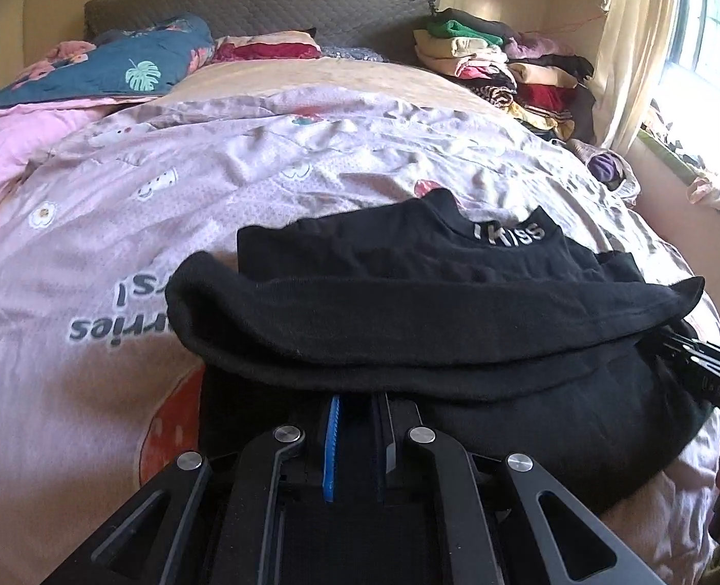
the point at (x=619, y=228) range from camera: 37.9 centimeters
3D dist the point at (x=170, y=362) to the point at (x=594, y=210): 59.6 centimeters
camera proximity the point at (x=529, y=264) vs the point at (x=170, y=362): the point at (x=170, y=362)
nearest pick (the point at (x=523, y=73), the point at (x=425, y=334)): the point at (x=425, y=334)
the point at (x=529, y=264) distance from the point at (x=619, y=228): 33.1 centimeters
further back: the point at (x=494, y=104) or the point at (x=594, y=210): the point at (x=494, y=104)
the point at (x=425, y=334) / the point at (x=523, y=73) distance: 171.4 centimeters
